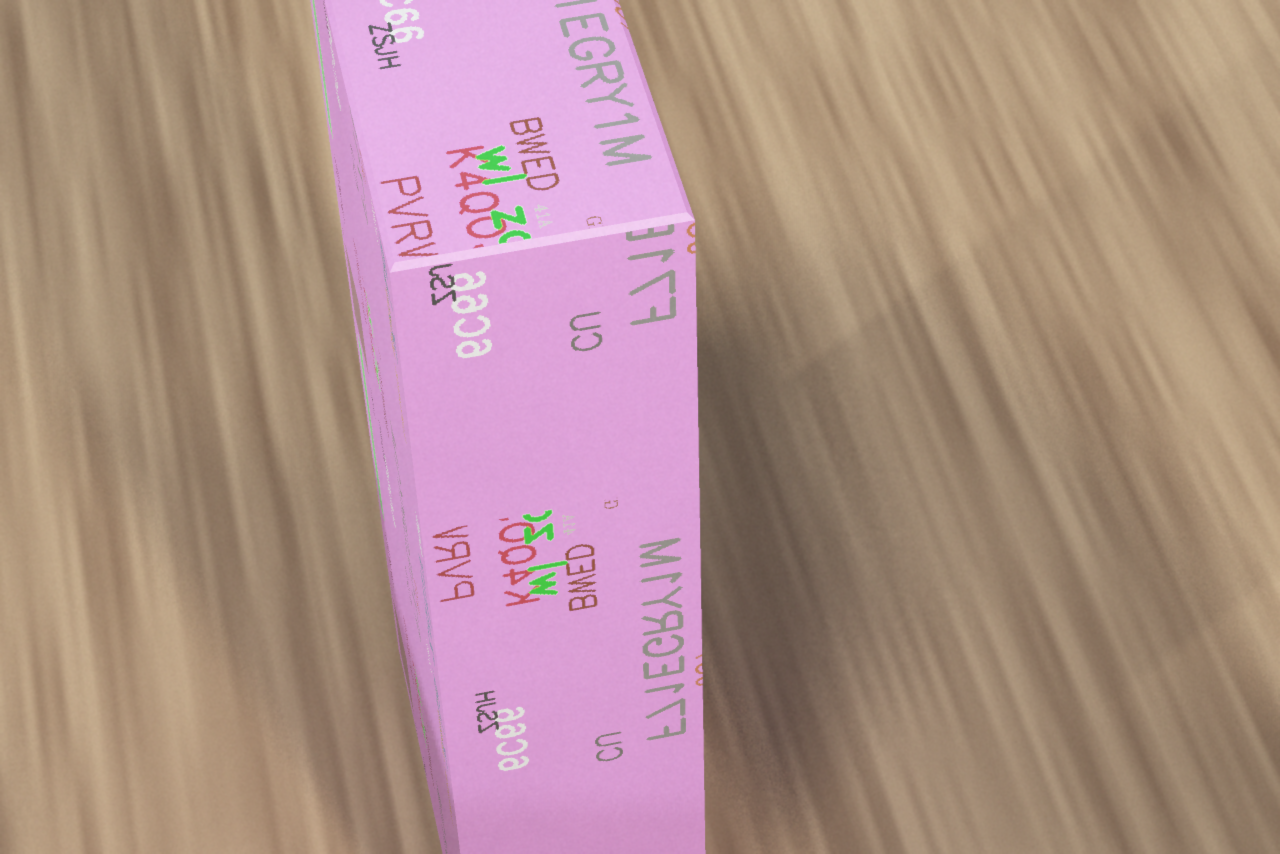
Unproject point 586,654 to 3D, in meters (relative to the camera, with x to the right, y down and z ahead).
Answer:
(-0.008, 0.033, 0.424)

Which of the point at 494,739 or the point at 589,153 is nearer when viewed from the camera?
the point at 589,153

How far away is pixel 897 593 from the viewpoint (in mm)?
556

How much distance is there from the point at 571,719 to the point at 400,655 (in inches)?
4.61

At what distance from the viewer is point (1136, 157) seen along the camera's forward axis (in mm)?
638

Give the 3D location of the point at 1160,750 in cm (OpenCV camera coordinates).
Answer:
(9.3, 5.8, 53.0)

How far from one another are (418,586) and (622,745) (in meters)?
0.040

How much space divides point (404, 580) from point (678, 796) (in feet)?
0.189

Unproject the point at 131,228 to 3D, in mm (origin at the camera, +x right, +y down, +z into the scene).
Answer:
(-109, -42, 631)

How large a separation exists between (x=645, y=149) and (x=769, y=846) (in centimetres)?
18.1

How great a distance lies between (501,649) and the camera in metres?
0.419

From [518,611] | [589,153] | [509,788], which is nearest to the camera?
[589,153]

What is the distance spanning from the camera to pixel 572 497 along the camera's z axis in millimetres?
399

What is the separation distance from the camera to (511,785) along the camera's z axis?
1.451 ft

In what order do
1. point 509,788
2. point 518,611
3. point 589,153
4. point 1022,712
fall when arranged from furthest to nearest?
point 1022,712 → point 509,788 → point 518,611 → point 589,153

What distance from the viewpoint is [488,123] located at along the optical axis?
37.9 centimetres

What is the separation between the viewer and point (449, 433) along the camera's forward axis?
0.384 meters

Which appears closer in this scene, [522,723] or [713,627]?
[522,723]

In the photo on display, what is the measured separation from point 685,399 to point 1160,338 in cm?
23.3

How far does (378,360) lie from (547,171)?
6.6 cm

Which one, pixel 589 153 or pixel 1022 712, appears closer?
pixel 589 153

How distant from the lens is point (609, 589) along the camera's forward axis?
0.414 meters

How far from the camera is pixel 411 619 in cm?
47.4
